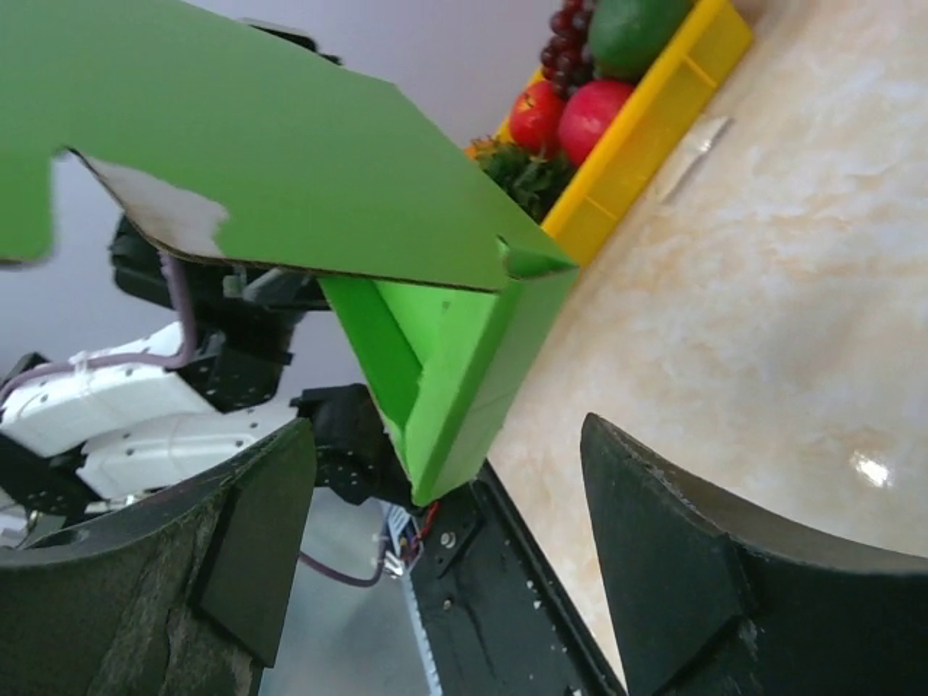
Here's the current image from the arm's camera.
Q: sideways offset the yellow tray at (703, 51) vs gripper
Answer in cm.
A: It comes to 18.7 cm right.
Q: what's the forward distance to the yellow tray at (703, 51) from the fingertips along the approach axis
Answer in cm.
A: 36.8 cm from the fingertips.
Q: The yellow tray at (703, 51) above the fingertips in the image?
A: Yes.
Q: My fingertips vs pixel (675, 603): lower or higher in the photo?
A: The fingertips are higher in the photo.
